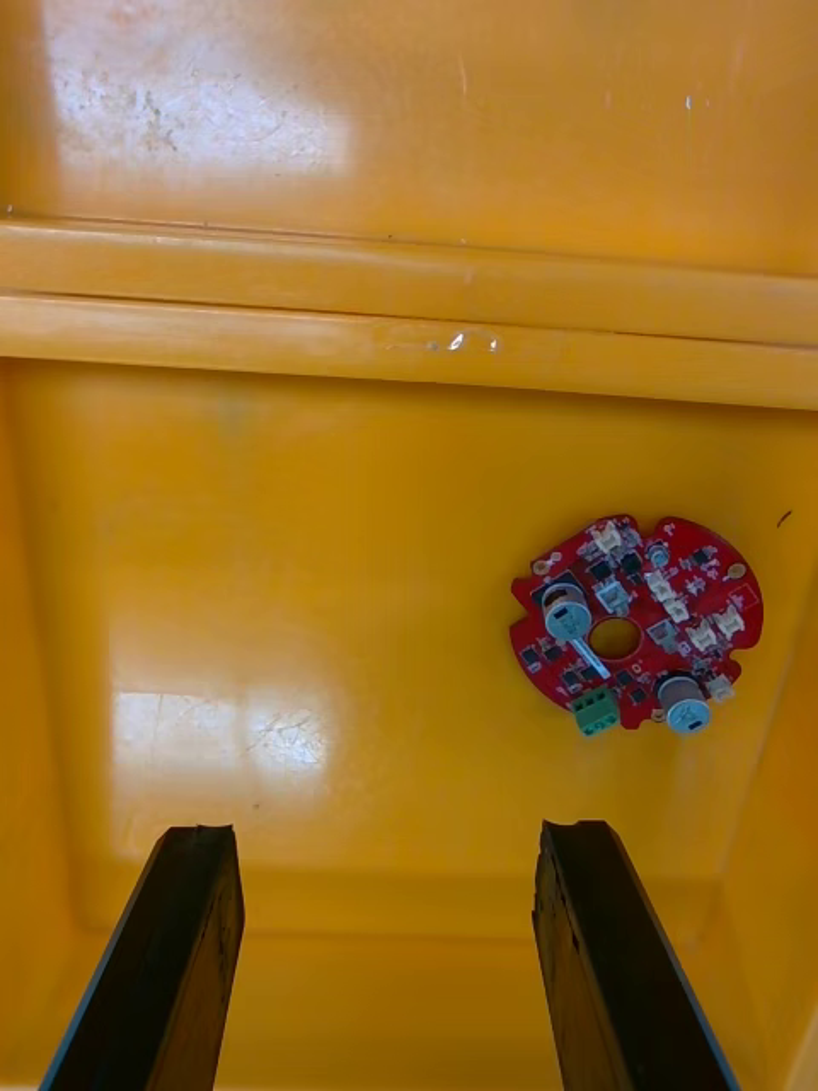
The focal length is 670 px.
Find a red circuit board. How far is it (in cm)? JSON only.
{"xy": [634, 621], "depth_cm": 25.3}
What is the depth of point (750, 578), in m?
0.242
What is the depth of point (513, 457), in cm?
23.7
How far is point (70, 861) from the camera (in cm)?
29.8
